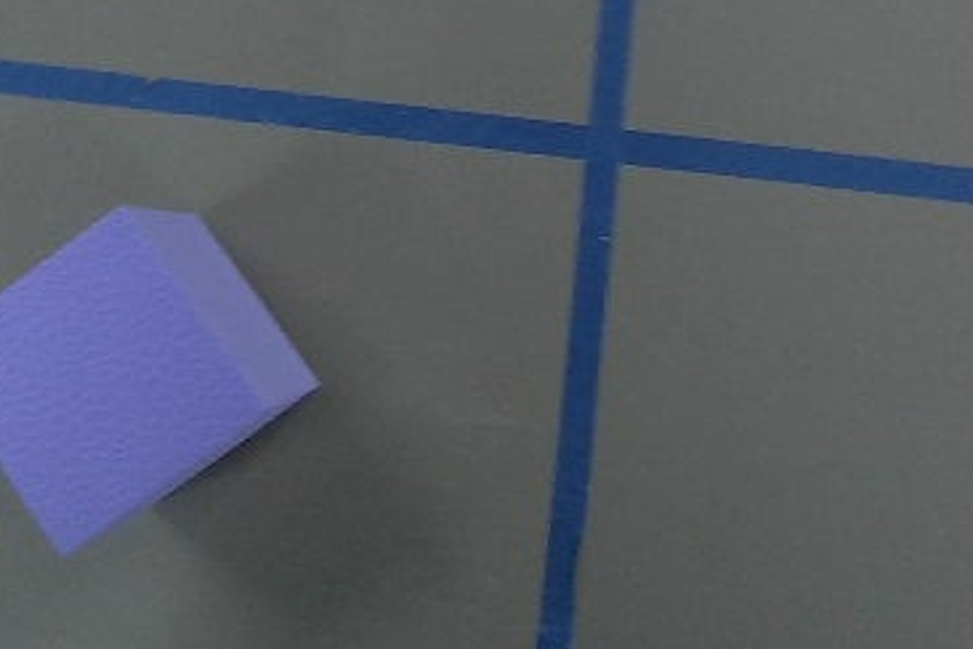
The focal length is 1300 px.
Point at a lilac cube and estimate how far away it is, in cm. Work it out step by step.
Pixel: (126, 363)
Endpoints: (43, 263), (193, 473)
Apparent span = sqrt((193 - 43)**2 + (473 - 263)**2) = 258 px
Real span ~ 6.1 cm
Depth = focal length * real span / apparent span = 1300 * 6.1 / 258 = 30.7 cm
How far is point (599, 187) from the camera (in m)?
0.368
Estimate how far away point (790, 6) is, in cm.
37.0
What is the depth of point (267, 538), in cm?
36.4
